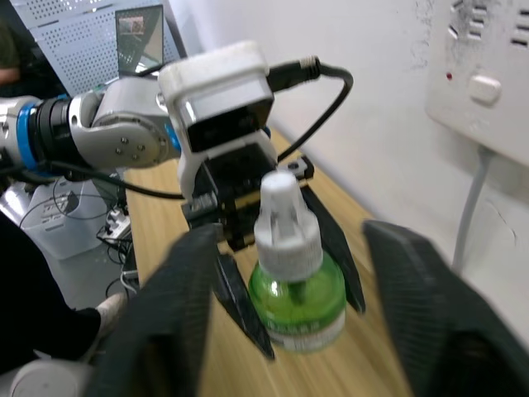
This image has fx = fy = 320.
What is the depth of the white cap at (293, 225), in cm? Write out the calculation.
Real size ≈ 2.5 cm
Edge pixels: (254, 230), (318, 222)
Size in the image = √((318 - 254)² + (230 - 222)²) = 64 px
Distance = focal length · real size / size in the image = 320 · 2.5 / 64 = 12.5 cm
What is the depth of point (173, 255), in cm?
8.3
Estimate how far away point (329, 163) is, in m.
0.481
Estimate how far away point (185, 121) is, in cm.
13.7
